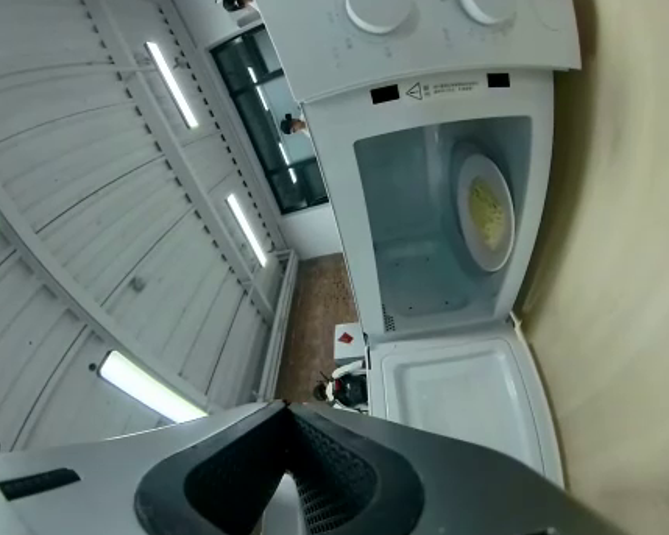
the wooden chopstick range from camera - not in frame
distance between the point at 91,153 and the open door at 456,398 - 2.60 metres
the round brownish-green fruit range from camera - not in this picture
